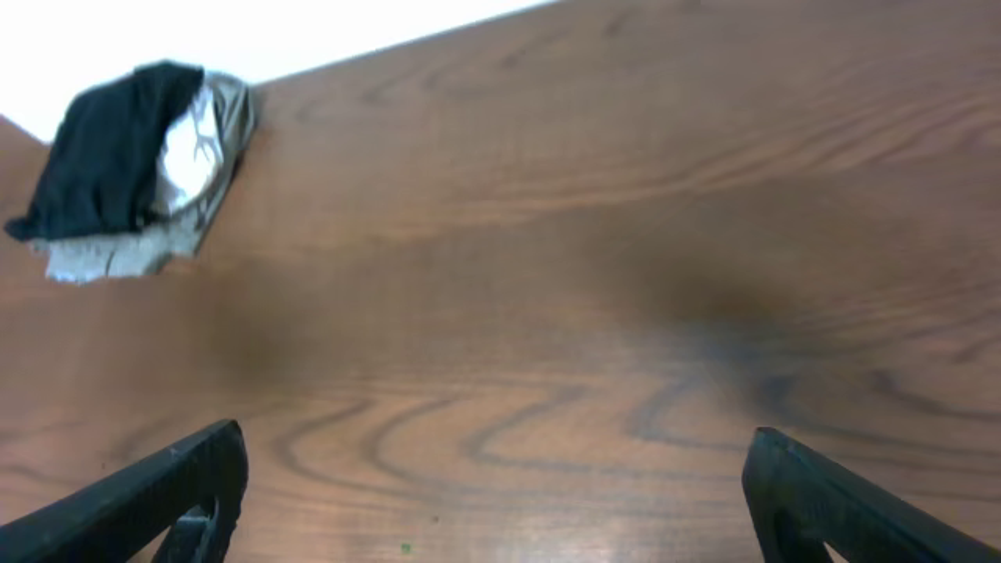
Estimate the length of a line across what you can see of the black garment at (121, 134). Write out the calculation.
Actual span ≈ 26.9 cm
Endpoints: (66, 237), (161, 62)
Span in the image = √((161 - 66)² + (237 - 62)²) = 199 px
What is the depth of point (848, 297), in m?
0.390
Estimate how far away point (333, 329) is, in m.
0.530
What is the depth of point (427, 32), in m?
0.712
